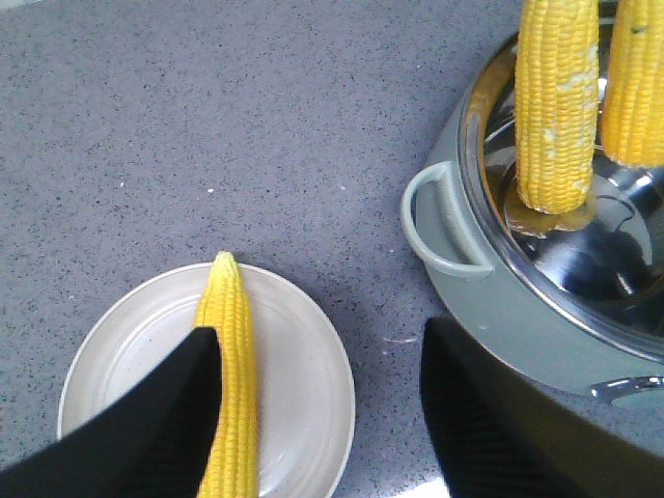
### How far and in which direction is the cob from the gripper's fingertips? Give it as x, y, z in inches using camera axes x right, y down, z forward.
(5.6, -4.2, 7.3)

